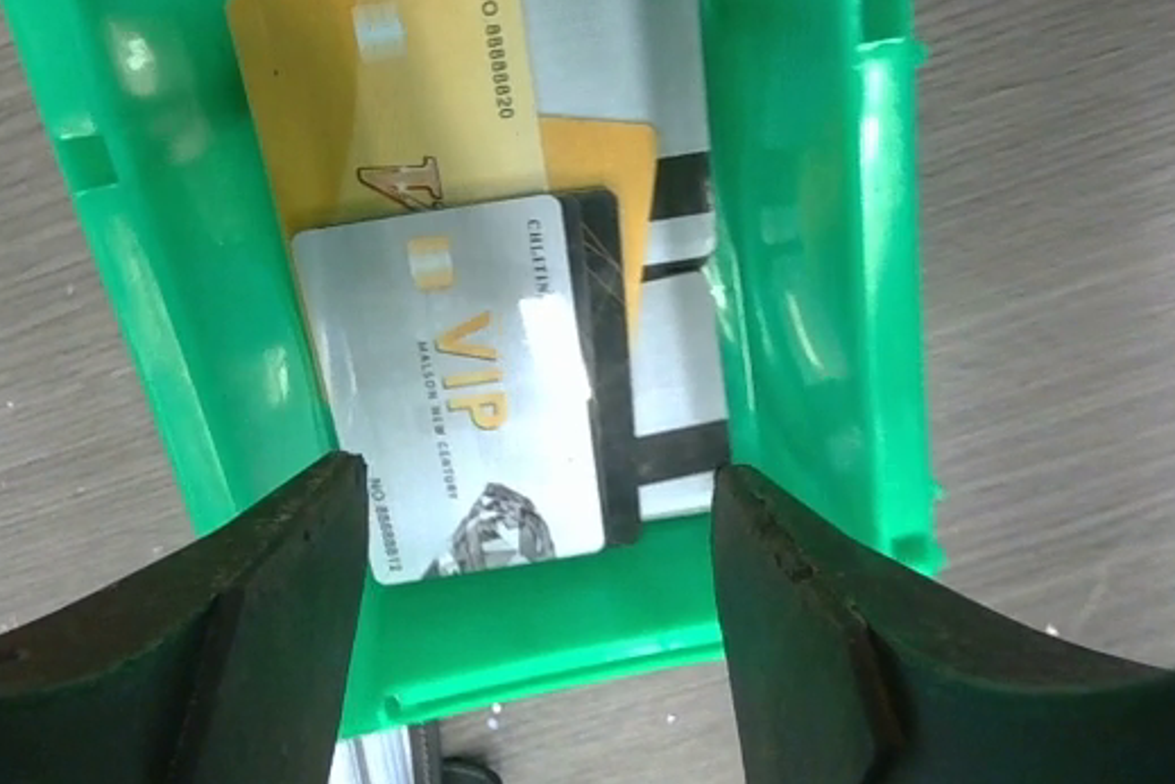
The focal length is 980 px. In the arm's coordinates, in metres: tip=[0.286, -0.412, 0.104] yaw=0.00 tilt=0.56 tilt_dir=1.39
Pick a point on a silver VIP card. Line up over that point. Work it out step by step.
Silver VIP card: at (465, 384)
Going straight down, the gripper lands at: (506, 357)
Offset right in the picture ≈ -0.009 m
Offset up in the picture ≈ -0.006 m
Picture right, in the arm's axes = (cos(yaw), sin(yaw)) = (cos(0.00), sin(0.00)) = (1.000, 0.000)
Picture up, in the arm's axes = (-sin(yaw), cos(yaw)) = (0.000, 1.000)
Move = offset right × picture right + offset up × picture up = -0.009 × (1.000, 0.000) + (-0.006) × (0.000, 1.000) = (-0.009, -0.006) m
New position = tip + move = (0.286, -0.412) + (-0.009, -0.006) = (0.277, -0.418) m
Distance to move = √((-0.009)² + (-0.006)²) = 0.011 m
Lined up already (within 0.02 m)? 0.011 < 0.02, so yes
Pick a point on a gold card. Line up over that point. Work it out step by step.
Gold card: at (372, 73)
Going straight down, the gripper lands at: (506, 357)
Offset right in the picture ≈ -0.025 m
Offset up in the picture ≈ 0.058 m
Picture right, in the arm's axes = (cos(yaw), sin(yaw)) = (cos(0.00), sin(0.00)) = (1.000, 0.000)
Picture up, in the arm's axes = (-sin(yaw), cos(yaw)) = (0.000, 1.000)
Move = offset right × picture right + offset up × picture up = -0.025 × (1.000, 0.000) + 0.058 × (0.000, 1.000) = (-0.025, 0.058) m
New position = tip + move = (0.286, -0.412) + (-0.025, 0.058) = (0.261, -0.354) m
Distance to move = √((-0.025)² + 0.058²) = 0.063 m
Lined up already (within 0.02 m)? 0.063 ≥ 0.02, so no
